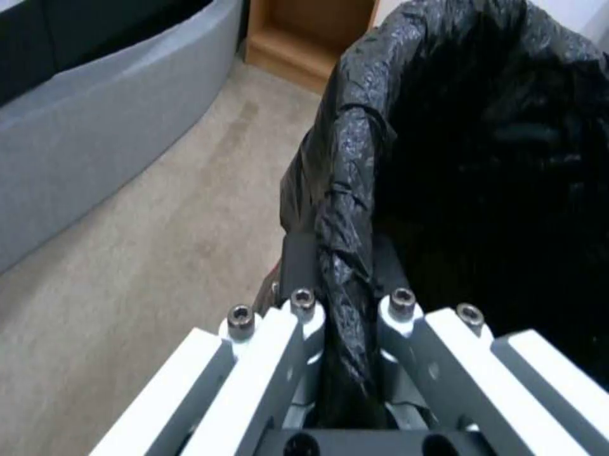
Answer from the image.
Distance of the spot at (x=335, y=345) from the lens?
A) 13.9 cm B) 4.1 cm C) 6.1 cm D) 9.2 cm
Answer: D
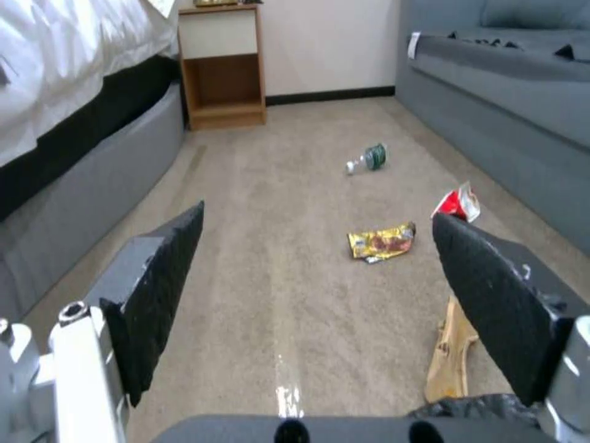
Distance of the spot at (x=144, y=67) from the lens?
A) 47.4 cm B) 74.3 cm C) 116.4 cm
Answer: C
